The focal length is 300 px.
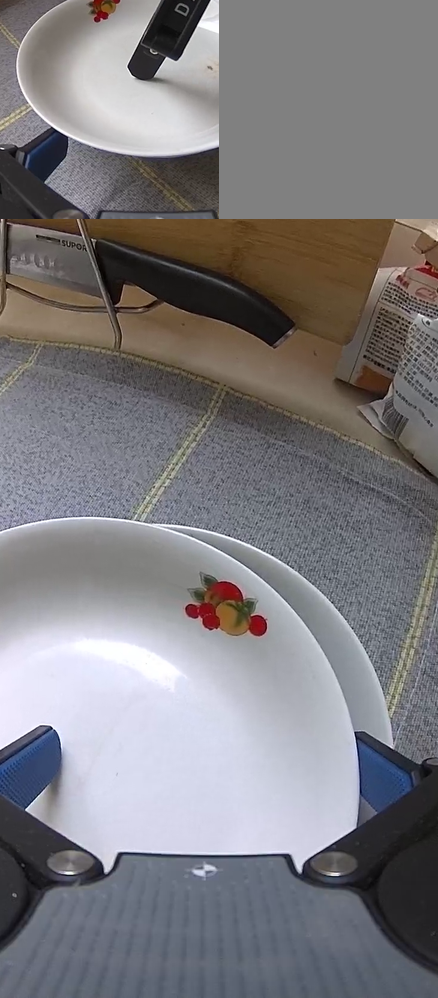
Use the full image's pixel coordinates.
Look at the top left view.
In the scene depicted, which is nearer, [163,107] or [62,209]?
[62,209]

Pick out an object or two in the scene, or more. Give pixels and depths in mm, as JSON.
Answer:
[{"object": "fruit-print plate", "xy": [96, 94], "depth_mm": 177}]

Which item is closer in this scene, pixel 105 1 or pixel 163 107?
pixel 163 107

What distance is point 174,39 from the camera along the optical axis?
0.500 ft

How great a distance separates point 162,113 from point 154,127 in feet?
0.038

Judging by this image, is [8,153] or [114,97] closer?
[8,153]

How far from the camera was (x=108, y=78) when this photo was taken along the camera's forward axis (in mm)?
185

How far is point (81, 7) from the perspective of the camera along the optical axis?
0.205m

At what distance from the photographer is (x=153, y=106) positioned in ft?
0.555

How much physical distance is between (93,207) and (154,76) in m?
0.092

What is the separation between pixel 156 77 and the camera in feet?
0.604

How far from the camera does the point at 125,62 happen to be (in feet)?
0.634

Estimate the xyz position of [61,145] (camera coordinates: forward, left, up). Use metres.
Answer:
(0.132, 0.022, -0.016)

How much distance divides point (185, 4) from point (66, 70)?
83 millimetres

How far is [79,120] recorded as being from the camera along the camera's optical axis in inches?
6.07

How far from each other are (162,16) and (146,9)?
0.073m

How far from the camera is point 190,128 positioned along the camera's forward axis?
0.155 m

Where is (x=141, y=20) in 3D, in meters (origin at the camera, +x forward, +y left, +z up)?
(0.215, -0.023, 0.066)
